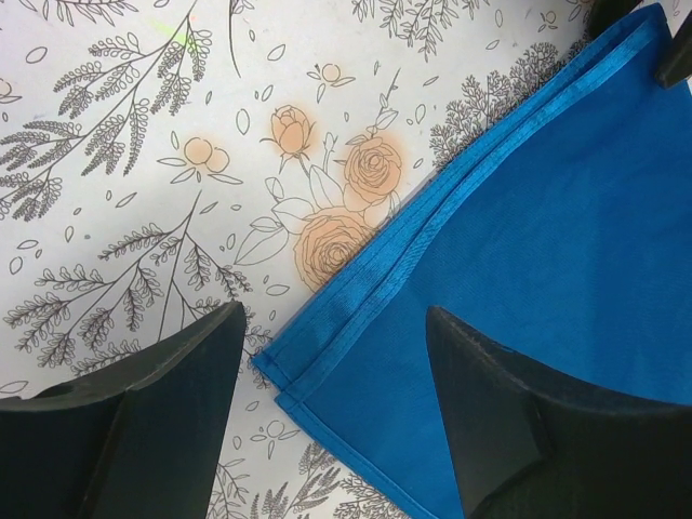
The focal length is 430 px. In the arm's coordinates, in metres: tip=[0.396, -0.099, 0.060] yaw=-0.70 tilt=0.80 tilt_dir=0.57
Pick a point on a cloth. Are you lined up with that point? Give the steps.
Cloth: at (551, 238)
Where the gripper would land if lowered vertically: (308, 293)
Gap right in the picture ≈ 0.127 m
Gap up in the picture ≈ 0.023 m
Picture right, in the arm's axes = (cos(yaw), sin(yaw)) = (cos(-0.70), sin(-0.70)) = (0.765, -0.644)
Picture up, in the arm's axes = (-sin(yaw), cos(yaw)) = (0.644, 0.765)
Move = gap right · picture right + gap up · picture up = 0.127 · (0.765, -0.644) + 0.023 · (0.644, 0.765) = (0.112, -0.064) m
New position = tip + move = (0.396, -0.099) + (0.112, -0.064) = (0.508, -0.163) m
Length of the move = √(0.112² + (-0.064)²) = 0.129 m
Lined up (within 0.02 m)? 0.129 ≥ 0.02, so no
